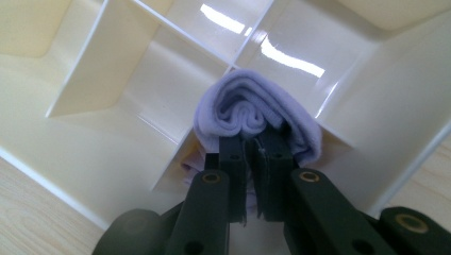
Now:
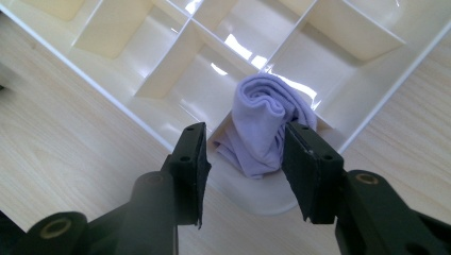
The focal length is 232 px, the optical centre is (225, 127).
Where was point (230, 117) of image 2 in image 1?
[194, 136]
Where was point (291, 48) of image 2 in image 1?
[283, 21]
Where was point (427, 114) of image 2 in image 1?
out of view
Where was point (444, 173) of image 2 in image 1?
out of view
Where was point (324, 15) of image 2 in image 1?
out of view
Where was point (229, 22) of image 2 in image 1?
out of view
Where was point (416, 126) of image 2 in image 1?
out of view
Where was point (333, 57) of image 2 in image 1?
[344, 30]
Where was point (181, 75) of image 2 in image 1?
[133, 73]
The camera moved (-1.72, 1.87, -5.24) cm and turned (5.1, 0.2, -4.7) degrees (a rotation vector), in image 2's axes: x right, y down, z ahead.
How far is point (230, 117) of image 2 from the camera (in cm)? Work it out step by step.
Same point in image 1: (194, 136)
Lens distortion: small
Corrected for the turn = (194, 136) rotated by (-5.1, -0.2, 4.7) degrees = (191, 154)
Shift in x = 191 − 230 = -39 px
Pixels from centre = 191 − 225 = -34 px
Depth = (focal length × move right − pixels from centre × move ahead) ÷ shift = (232 × (-1.72) − (-34) × (-5.24)) ÷ (-39) = (-399.04 − 178.16) ÷ (-39) = -577.2 ÷ (-39) = 14.8 cm
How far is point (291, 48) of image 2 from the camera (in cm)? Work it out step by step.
Same point in image 1: (283, 21)
Lens distortion: small
Corrected for the turn = (283, 21) rotated by (-5.1, -0.2, 4.7) degrees = (288, 50)
Shift in x = 288 − 291 = -3 px, too small to triangulate
Depth ≈ 18.6 cm
